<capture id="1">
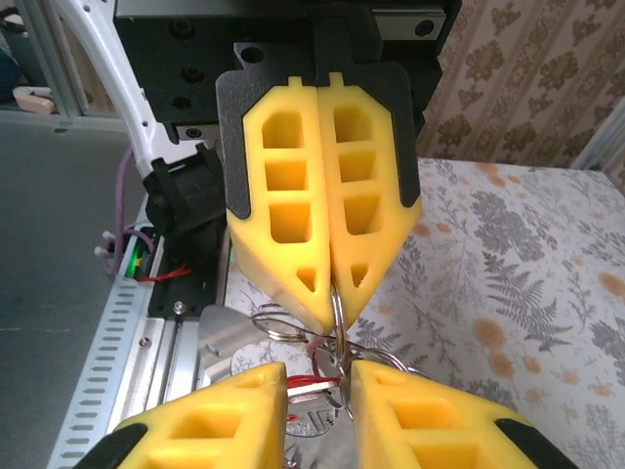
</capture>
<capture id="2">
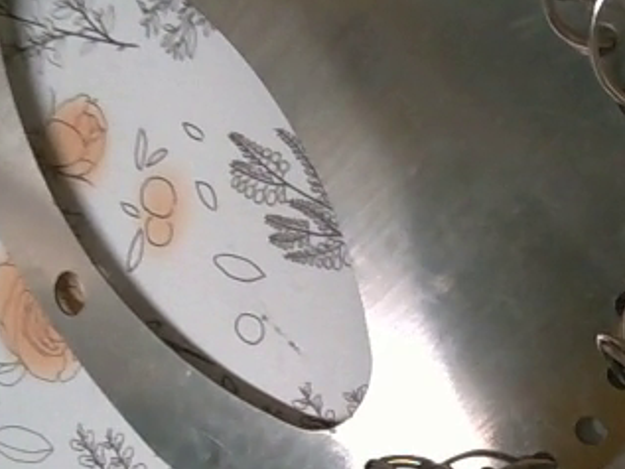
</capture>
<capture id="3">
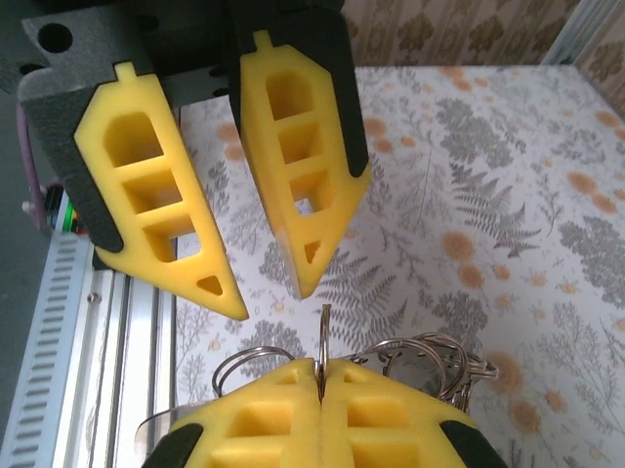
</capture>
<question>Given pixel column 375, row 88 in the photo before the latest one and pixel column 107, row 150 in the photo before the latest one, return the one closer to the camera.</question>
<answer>pixel column 375, row 88 in the photo before the latest one</answer>
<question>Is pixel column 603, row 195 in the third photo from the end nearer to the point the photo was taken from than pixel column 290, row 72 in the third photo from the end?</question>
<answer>No</answer>
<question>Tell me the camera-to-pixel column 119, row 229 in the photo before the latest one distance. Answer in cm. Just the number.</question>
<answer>15.8</answer>
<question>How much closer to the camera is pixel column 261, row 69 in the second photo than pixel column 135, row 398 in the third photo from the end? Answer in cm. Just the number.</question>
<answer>22.8</answer>
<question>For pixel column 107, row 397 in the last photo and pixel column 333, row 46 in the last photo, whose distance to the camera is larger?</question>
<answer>pixel column 107, row 397 in the last photo</answer>
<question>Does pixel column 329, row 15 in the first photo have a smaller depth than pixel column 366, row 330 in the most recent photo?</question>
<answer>Yes</answer>
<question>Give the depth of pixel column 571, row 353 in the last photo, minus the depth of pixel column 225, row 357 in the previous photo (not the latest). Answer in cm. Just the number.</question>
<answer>24.8</answer>
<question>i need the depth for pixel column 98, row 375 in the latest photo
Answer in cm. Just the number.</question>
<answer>33.7</answer>
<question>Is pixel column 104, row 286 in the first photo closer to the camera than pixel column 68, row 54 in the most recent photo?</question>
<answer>No</answer>
